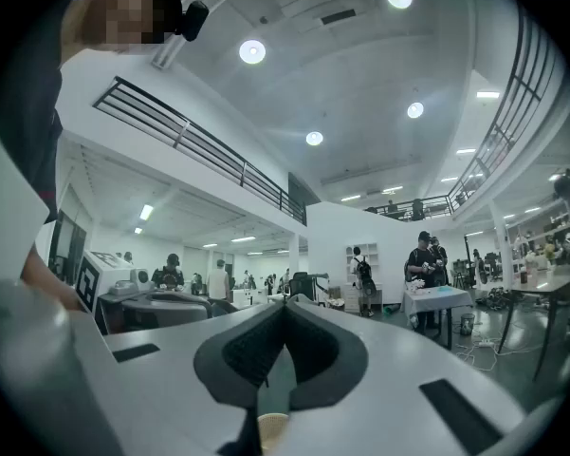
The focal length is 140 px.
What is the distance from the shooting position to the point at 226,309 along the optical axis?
1433mm

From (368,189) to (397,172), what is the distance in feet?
7.087

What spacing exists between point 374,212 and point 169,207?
24.244ft

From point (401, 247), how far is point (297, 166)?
16.681 feet

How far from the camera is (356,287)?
135.88 inches

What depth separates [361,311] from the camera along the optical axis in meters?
3.202

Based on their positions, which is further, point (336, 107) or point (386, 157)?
point (386, 157)

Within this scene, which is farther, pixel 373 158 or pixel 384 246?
pixel 373 158

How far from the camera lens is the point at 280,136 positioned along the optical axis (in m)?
4.849

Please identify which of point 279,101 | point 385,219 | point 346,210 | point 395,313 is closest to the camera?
point 395,313

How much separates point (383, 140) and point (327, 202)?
3.910m

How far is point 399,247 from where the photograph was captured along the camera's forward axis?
372.5 cm

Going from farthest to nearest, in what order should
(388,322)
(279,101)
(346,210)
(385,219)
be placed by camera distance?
(346,210)
(385,219)
(279,101)
(388,322)

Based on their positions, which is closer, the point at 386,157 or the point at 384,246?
the point at 384,246

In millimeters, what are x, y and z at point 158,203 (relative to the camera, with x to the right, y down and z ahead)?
(-3139, -611, 2855)

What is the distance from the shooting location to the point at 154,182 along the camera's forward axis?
2.156 metres

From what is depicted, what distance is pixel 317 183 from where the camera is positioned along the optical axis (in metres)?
7.814

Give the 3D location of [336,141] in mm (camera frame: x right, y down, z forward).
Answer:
(2143, -3632, 5279)

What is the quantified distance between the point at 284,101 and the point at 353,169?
5.061 m

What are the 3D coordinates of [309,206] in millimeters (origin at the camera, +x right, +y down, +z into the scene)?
(1007, -872, 5751)

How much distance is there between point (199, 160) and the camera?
96.55 inches

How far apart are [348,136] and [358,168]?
237.3 cm

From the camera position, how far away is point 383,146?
5.284 meters
